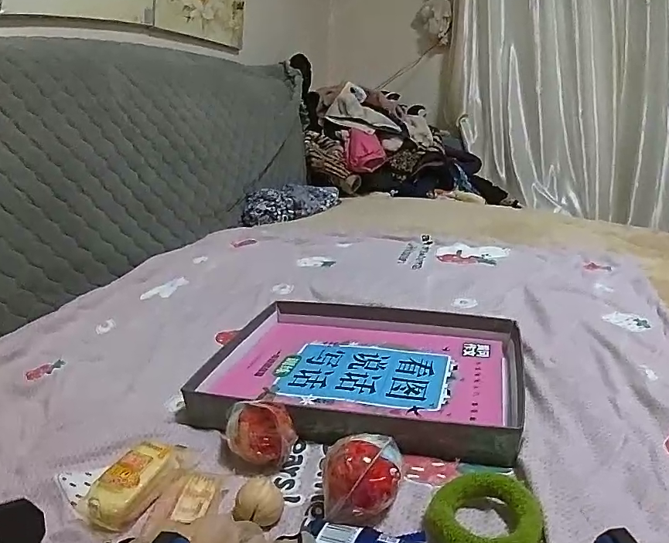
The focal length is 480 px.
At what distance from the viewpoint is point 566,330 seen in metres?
0.55

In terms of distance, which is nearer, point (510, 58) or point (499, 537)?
point (499, 537)

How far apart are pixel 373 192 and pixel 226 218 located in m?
0.80

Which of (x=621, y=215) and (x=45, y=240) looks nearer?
(x=45, y=240)

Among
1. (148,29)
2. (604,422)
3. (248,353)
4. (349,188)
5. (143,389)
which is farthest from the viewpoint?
(349,188)

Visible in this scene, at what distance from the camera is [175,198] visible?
1194 millimetres

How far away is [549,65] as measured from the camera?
2.31 meters

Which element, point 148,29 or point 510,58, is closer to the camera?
point 148,29

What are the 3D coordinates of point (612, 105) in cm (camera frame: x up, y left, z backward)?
(105.7, -149.6, -227.7)

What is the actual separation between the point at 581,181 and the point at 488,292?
2.14m

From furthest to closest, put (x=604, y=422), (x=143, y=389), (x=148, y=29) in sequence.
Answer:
(x=148, y=29) > (x=143, y=389) > (x=604, y=422)

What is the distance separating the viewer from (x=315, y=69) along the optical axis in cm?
265.1

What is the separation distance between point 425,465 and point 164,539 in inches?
11.16

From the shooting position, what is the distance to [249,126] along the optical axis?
5.158 ft

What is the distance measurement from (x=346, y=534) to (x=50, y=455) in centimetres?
29.2

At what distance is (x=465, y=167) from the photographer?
7.480ft

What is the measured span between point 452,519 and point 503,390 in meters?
0.21

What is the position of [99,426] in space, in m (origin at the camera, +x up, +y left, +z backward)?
(-0.132, 0.229, -0.397)

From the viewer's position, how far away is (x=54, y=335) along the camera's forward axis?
0.61 metres

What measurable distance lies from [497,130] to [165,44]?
5.888ft

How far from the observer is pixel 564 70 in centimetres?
230.0

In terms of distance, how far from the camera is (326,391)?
17.72 inches

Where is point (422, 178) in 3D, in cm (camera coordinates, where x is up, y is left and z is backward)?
(42.0, -37.3, -205.7)
